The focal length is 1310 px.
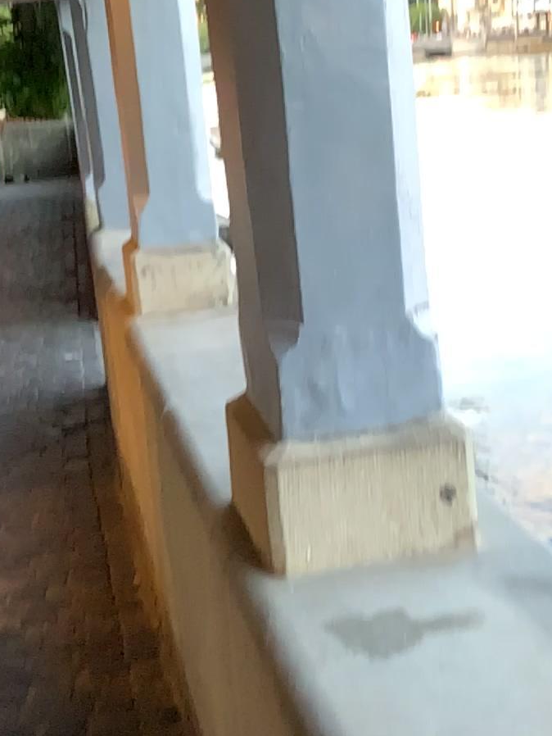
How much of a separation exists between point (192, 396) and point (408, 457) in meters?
1.00

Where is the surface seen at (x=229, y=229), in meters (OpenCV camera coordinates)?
(-0.06, -0.19, 1.81)

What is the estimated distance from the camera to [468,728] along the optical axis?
1321mm

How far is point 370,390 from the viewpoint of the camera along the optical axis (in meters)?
1.71

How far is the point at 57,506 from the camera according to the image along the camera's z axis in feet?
14.2

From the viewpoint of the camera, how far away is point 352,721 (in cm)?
134

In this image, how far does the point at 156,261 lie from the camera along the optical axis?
3.69m

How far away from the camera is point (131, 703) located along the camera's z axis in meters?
2.96

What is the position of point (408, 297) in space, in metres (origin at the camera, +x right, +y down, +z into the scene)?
(0.17, -0.09, 1.73)

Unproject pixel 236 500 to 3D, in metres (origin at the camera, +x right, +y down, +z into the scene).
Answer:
(-0.06, 0.20, 1.97)

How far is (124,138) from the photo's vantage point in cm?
367

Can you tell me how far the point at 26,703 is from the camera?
299cm

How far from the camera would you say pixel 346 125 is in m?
1.64
